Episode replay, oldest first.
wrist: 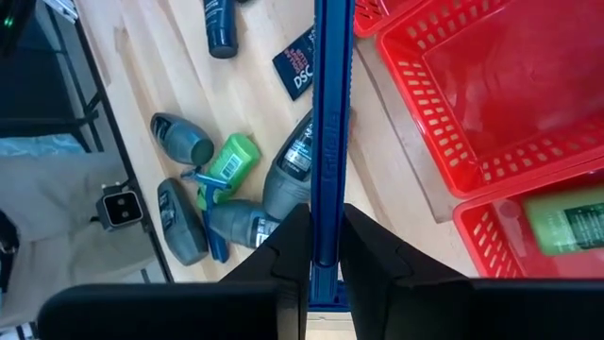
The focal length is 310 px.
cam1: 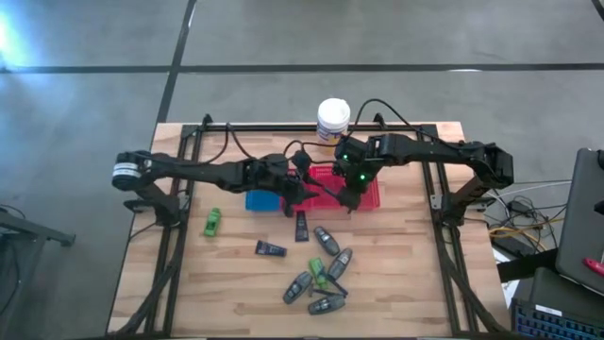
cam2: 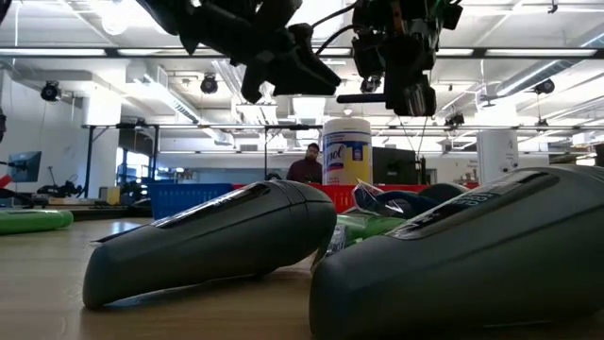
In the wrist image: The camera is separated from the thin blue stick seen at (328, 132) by 83 mm.
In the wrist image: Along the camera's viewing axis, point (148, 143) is 423 mm out.
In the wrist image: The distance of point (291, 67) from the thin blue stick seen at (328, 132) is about 213 mm.
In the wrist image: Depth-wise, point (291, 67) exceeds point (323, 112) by 198 mm.
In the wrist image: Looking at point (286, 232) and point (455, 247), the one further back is point (455, 247).
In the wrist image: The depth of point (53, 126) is 2118 mm.
